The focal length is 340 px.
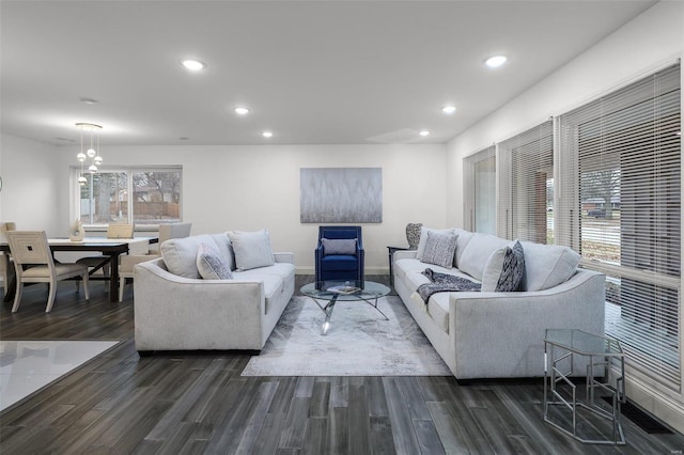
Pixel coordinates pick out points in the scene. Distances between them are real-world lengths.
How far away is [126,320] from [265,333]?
73.4 inches

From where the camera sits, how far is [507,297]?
7.45ft

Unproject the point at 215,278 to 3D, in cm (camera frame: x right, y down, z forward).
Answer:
(-109, 44, 295)

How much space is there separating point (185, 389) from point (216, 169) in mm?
4785

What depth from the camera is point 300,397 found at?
211cm

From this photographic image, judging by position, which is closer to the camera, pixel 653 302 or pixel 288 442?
pixel 288 442

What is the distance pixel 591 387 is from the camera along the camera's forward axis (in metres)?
1.79

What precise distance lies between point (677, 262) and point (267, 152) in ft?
18.6

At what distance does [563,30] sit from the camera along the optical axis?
7.77 feet

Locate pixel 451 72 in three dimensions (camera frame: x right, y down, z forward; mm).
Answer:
(986, -1400, 3076)

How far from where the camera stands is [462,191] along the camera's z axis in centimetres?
551

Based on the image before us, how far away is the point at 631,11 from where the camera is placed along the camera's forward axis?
214 cm

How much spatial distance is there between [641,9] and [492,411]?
2.61 meters

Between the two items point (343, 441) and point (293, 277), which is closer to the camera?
point (343, 441)

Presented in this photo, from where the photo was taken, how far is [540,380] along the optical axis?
2311 mm

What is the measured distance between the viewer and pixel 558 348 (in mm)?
2254

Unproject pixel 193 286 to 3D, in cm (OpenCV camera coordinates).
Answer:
(-119, 48, 275)

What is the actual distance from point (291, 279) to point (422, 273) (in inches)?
64.2

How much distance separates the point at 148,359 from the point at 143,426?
1.00m

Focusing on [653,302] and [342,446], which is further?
[653,302]

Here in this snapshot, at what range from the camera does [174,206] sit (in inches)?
256

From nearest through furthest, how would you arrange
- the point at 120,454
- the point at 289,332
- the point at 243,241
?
1. the point at 120,454
2. the point at 289,332
3. the point at 243,241

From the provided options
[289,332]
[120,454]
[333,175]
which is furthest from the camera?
[333,175]
